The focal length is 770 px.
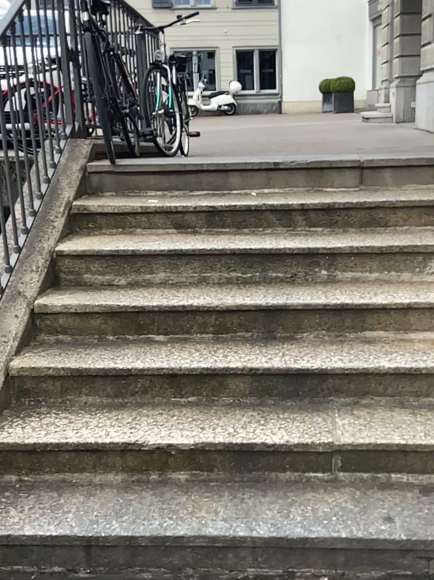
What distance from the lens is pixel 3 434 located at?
2.93 meters

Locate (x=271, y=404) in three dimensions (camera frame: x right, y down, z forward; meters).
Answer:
(0.21, 0.45, 2.99)

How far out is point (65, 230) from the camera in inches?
159

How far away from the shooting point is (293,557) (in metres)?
2.53

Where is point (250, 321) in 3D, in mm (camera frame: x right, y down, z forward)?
(145, 138, 3370)

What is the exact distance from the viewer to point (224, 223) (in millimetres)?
3931

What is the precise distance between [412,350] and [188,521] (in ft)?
3.77

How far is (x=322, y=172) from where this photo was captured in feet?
13.4

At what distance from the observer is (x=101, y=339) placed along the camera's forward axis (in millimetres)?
3310

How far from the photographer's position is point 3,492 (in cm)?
278

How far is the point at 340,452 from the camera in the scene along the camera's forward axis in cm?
280

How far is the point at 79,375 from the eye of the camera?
318cm

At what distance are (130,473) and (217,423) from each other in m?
0.37

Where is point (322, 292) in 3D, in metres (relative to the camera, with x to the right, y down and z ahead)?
(0.47, 0.01, 3.40)
